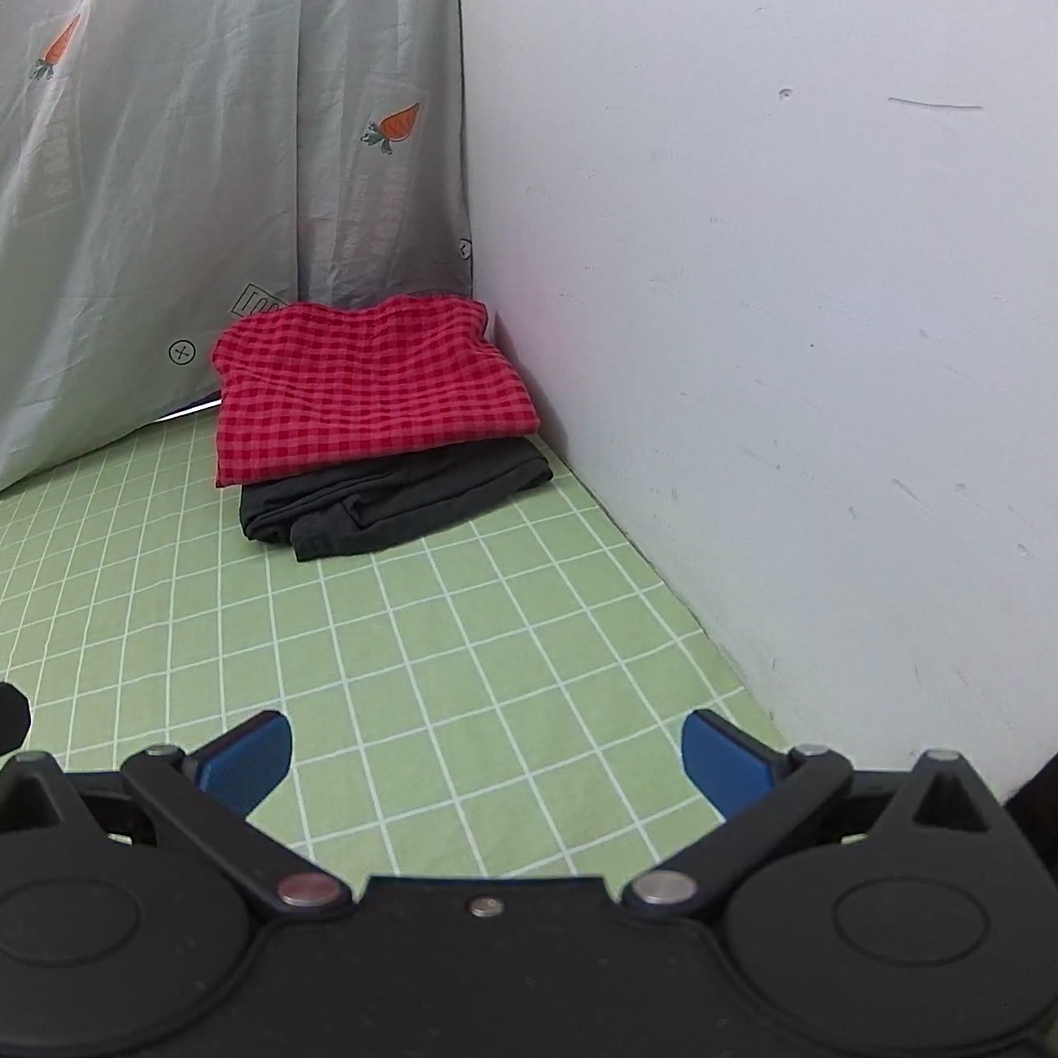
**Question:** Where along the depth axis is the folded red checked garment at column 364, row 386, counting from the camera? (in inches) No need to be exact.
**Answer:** 20 inches

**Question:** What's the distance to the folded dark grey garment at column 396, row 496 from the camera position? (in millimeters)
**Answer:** 451 millimeters

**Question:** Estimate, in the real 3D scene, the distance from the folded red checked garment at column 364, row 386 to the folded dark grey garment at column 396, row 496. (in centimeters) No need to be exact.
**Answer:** 13 centimeters

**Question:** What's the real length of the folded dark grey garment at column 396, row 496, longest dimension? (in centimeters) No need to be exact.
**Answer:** 24 centimeters

